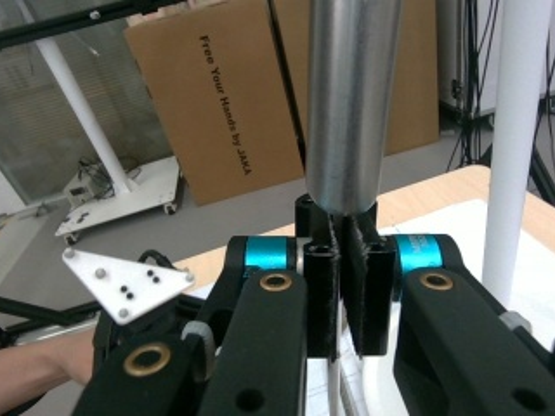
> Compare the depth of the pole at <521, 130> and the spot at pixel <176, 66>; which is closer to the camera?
The pole at <521, 130>
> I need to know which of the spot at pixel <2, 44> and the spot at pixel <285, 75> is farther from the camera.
The spot at pixel <285, 75>
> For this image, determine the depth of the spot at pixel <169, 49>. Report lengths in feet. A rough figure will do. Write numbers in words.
Six feet
